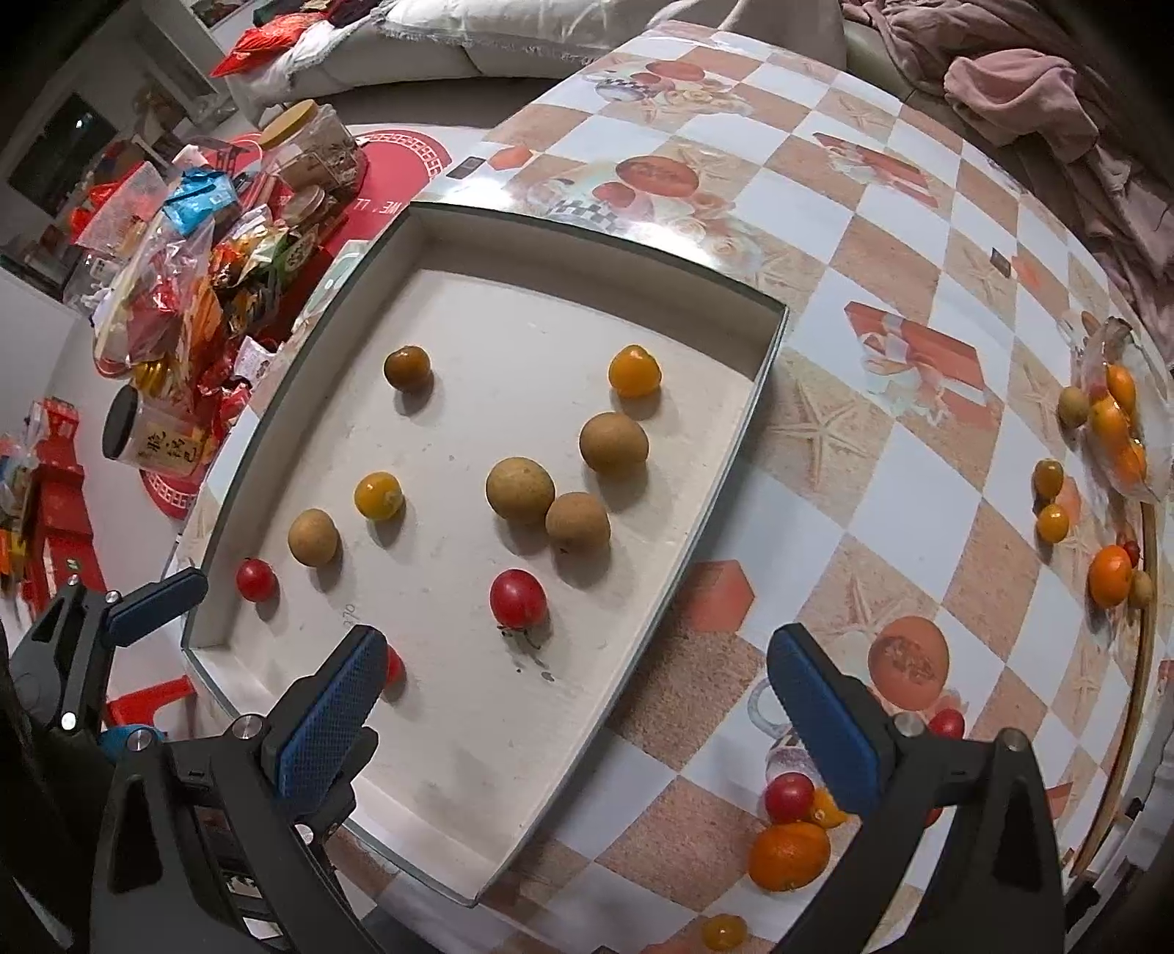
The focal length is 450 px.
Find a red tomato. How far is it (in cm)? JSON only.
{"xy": [515, 594], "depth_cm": 16.5}
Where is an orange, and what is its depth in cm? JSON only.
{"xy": [789, 856], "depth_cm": 12.2}
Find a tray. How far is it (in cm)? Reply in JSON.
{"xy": [519, 310], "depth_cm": 21.0}
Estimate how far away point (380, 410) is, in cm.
21.0
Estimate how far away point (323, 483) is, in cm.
20.8
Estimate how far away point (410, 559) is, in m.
0.19
